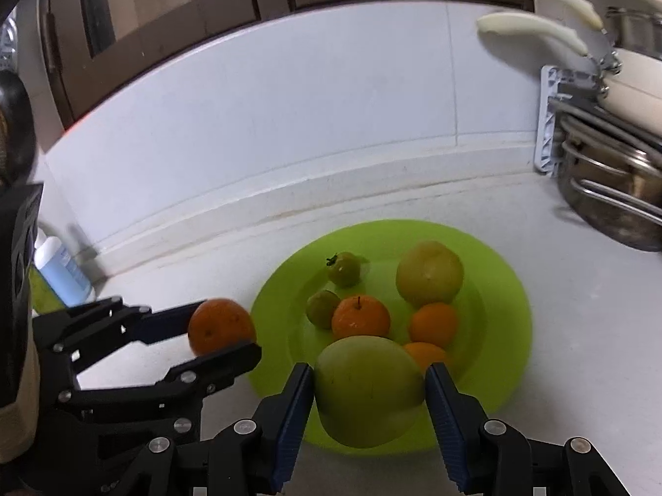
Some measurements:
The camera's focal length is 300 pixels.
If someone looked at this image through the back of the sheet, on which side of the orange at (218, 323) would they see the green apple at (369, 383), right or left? Left.
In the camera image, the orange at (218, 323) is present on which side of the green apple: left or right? Left.
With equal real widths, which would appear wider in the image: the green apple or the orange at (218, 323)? The green apple.
